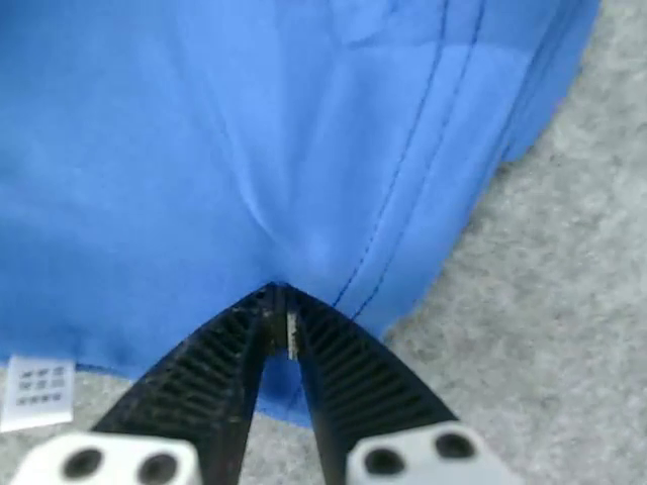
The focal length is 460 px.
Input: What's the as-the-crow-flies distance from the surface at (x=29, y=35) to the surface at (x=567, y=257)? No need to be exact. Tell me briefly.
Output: It comes to 14 cm.
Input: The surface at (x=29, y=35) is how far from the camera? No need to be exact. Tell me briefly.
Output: The depth is 11 cm.
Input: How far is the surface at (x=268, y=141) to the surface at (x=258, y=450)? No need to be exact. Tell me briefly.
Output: About 9 cm apart.
